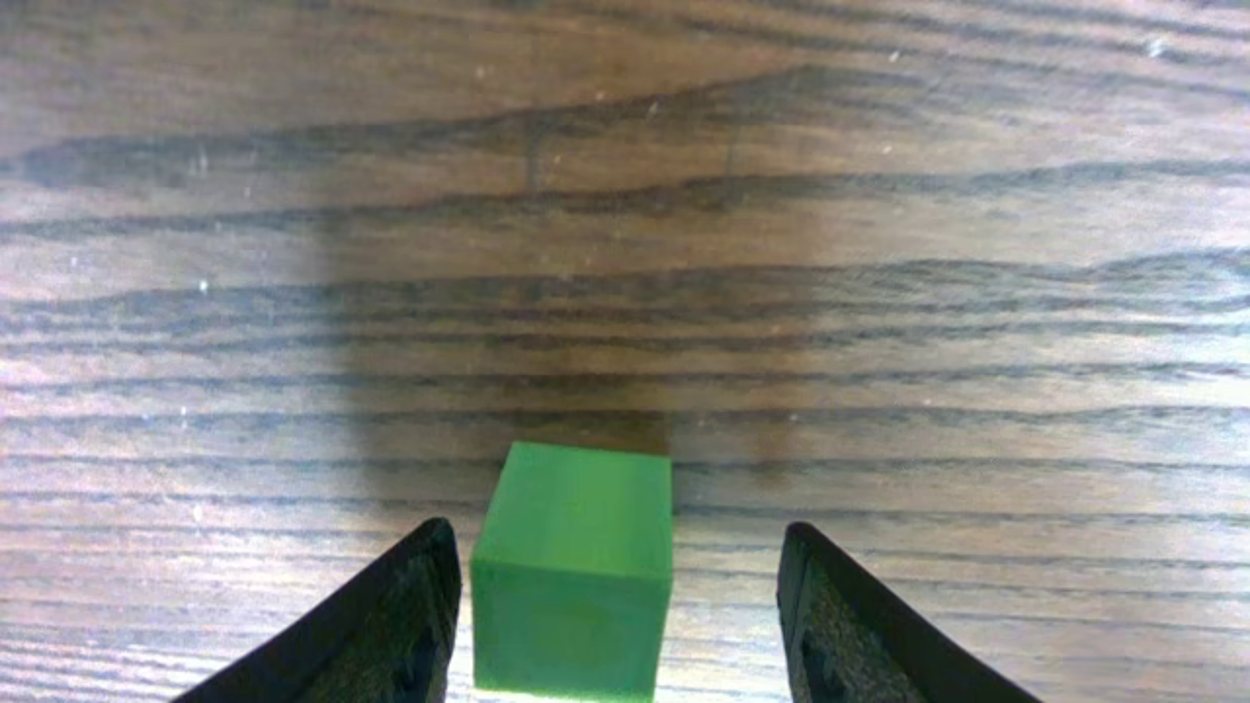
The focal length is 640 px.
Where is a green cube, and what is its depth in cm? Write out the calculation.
Location: (571, 569)
Edges: (471, 562), (671, 582)
Apparent size = sqrt((671 - 471)^2 + (582 - 562)^2) = 201 px
True size: about 2.5 cm
Depth = focal length * true size / apparent size = 640 * 2.5 / 201 = 8.0 cm
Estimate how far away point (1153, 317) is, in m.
0.088
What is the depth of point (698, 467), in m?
0.103
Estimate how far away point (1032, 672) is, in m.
0.119
